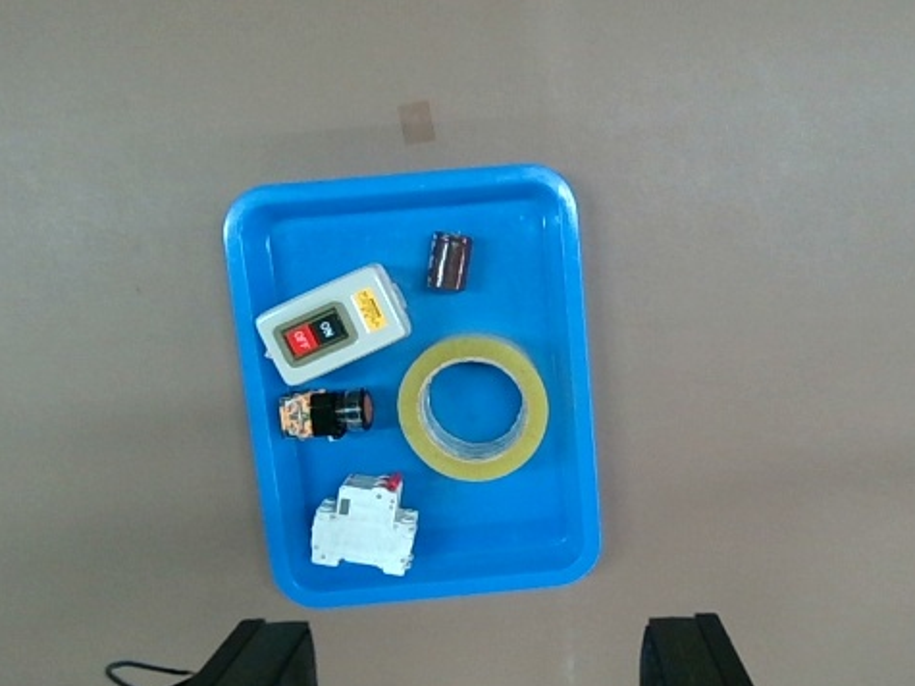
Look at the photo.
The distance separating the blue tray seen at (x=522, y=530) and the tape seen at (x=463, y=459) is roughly 10 centimetres.
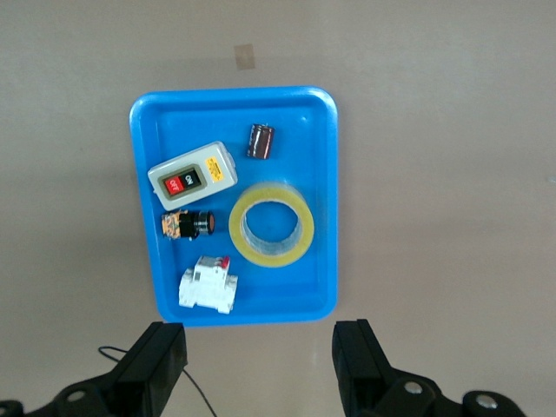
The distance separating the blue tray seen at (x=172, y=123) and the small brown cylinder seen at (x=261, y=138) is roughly 12 centimetres.
